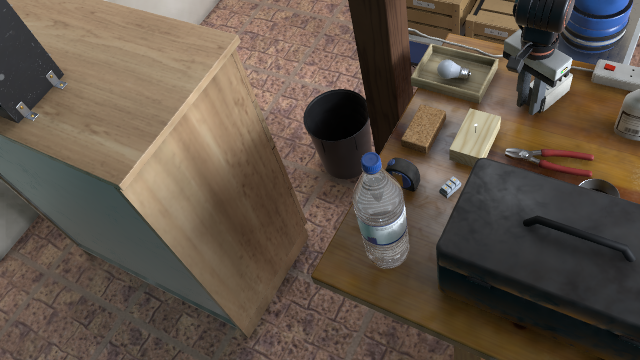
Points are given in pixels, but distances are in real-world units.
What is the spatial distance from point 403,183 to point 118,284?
136.5cm

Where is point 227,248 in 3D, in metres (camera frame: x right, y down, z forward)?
(-0.260, 0.193, 1.631)

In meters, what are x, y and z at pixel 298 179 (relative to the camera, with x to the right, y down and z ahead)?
(-0.084, -0.002, 2.263)

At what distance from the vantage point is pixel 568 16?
1033mm

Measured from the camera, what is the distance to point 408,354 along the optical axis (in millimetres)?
1812

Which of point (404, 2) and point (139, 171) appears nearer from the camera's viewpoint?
point (139, 171)

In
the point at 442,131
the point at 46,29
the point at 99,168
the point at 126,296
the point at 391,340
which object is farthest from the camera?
the point at 126,296

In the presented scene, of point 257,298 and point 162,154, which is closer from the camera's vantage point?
point 162,154

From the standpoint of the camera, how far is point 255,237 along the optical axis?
175.6cm

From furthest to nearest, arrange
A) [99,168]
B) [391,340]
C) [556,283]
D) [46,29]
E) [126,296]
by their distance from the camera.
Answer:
[126,296]
[391,340]
[46,29]
[99,168]
[556,283]

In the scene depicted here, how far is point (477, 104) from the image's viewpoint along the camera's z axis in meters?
1.33

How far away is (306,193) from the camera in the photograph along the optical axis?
7.281 feet

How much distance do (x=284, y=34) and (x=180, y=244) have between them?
1576 millimetres

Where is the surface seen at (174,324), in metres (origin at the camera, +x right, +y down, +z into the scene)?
(-0.506, 0.503, 2.018)

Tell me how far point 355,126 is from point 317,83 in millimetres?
379

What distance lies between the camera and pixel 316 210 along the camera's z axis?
2169 mm

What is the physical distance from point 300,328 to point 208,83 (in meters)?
0.95

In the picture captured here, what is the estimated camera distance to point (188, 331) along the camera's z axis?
1.99m

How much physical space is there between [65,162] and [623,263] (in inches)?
42.11

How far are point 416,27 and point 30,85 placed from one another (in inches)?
54.05

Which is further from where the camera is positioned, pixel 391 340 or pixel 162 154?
pixel 391 340

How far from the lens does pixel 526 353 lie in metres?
1.01

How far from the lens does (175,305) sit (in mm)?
2058
